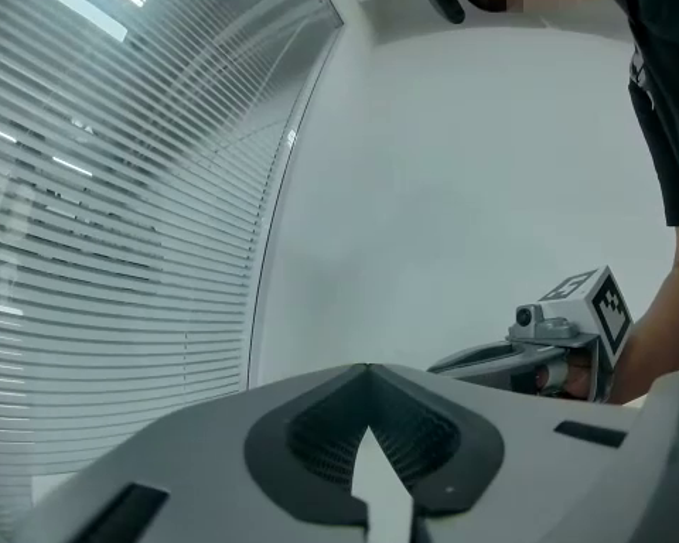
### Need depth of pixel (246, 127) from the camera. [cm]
Pixel (246, 127) sits about 46.6 cm away.

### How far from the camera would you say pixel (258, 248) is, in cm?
Looks like 55.5 cm.

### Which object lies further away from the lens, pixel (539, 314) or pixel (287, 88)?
Pixel (287, 88) sits farther back.

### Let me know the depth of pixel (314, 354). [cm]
The camera is 58.2 cm from pixel (314, 354).

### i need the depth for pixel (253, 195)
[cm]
Approximately 52.6 cm.

